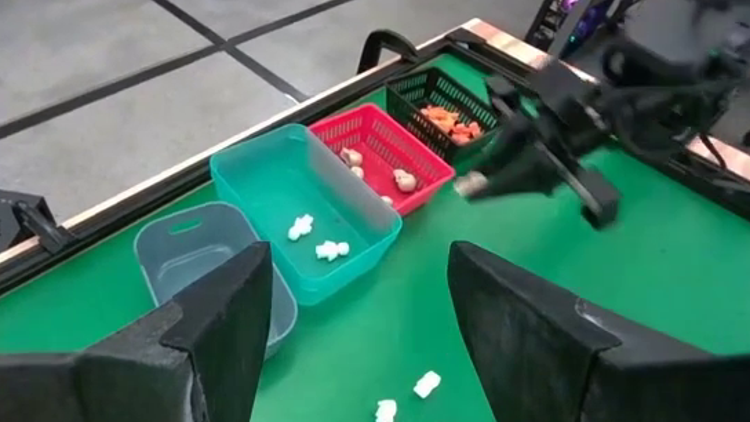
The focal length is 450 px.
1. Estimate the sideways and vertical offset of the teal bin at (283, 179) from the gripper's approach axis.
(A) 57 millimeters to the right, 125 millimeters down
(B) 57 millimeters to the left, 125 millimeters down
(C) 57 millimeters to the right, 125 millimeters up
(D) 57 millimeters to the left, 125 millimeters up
(B) 57 millimeters to the left, 125 millimeters down
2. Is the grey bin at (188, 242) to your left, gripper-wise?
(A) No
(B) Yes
(B) Yes
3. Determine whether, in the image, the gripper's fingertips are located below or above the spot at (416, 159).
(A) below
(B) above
(A) below
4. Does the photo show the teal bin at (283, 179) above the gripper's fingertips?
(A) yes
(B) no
(A) yes
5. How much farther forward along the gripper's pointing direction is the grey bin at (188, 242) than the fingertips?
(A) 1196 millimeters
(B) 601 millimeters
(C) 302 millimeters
(C) 302 millimeters
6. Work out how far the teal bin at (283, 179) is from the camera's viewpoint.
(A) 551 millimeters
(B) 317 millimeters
(A) 551 millimeters
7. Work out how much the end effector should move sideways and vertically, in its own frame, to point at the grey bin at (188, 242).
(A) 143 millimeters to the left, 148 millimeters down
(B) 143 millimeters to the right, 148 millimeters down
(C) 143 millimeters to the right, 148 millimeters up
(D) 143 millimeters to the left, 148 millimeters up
(A) 143 millimeters to the left, 148 millimeters down
